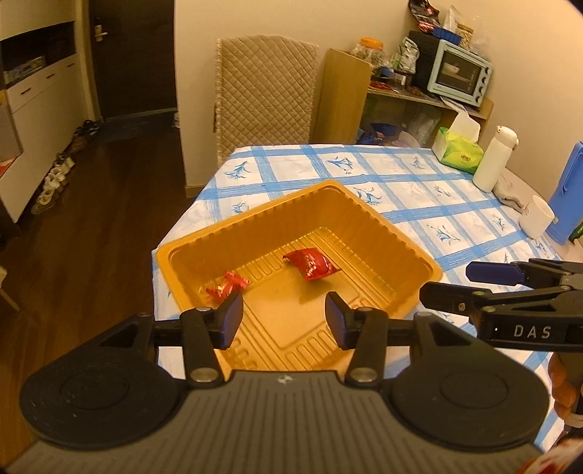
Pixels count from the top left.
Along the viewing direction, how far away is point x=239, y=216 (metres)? 0.324m.
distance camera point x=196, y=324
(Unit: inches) 3.4in.
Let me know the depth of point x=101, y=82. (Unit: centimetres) 207.5cm.
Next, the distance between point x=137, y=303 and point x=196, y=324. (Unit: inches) 46.5in.
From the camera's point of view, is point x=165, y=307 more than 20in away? No.
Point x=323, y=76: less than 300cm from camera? Yes.
